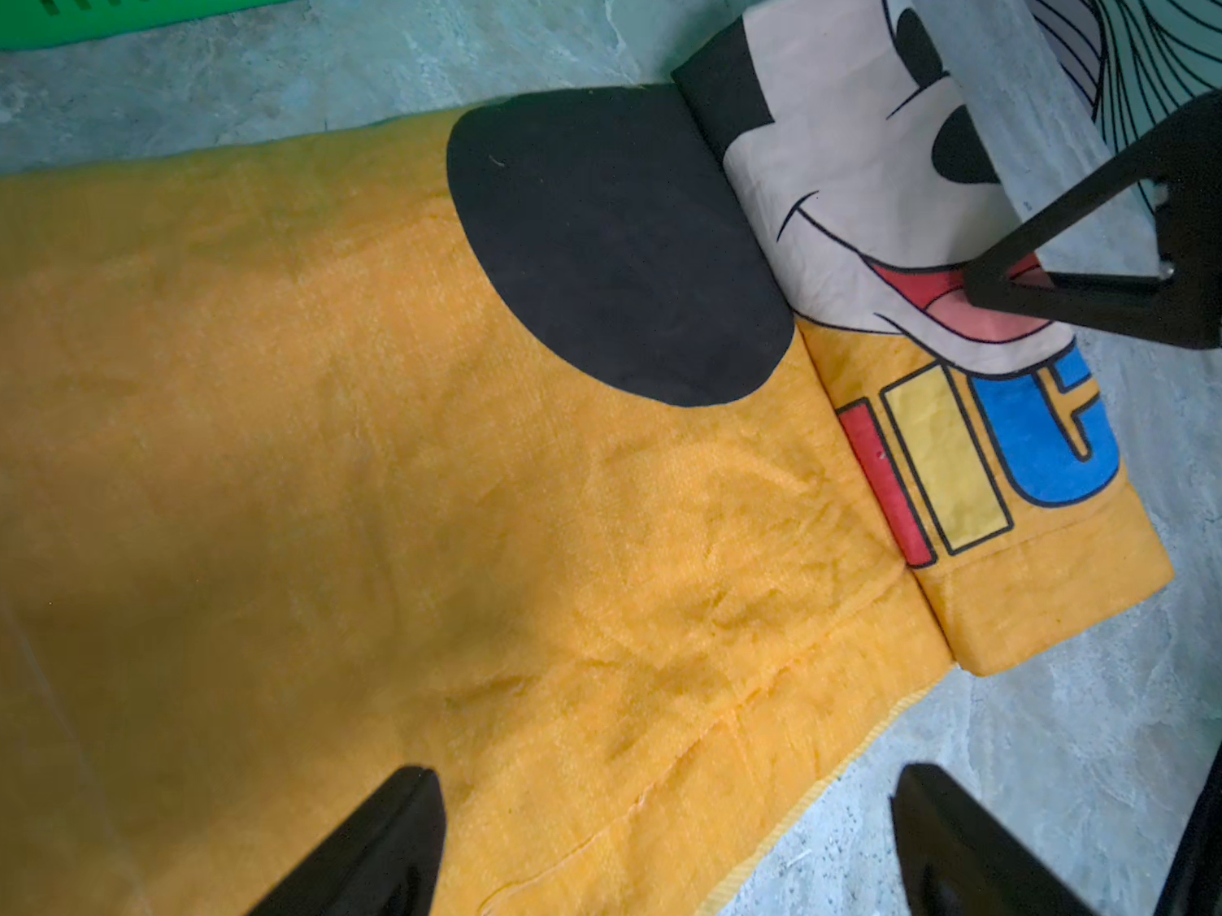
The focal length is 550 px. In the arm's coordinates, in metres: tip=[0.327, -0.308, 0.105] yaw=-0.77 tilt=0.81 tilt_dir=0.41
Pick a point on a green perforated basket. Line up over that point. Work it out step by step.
Green perforated basket: pixel (56, 23)
Where the gripper would land: (569, 717)
Error right in the picture ≈ -0.161 m
Error up in the picture ≈ 0.184 m
Picture right, in the arm's axes = (cos(yaw), sin(yaw)) = (cos(-0.77), sin(-0.77)) = (0.718, -0.696)
Picture up, in the arm's axes = (-sin(yaw), cos(yaw)) = (0.696, 0.718)
Move = error right × picture right + error up × picture up = -0.161 × (0.718, -0.696) + 0.184 × (0.696, 0.718) = (0.012, 0.244) m
Target = tip + move = (0.327, -0.308) + (0.012, 0.244) = (0.339, -0.064) m
Distance to move = √(0.012² + 0.244²) = 0.244 m
Lined up to begin with (within 0.02 m)? 0.244 ≥ 0.02, so no
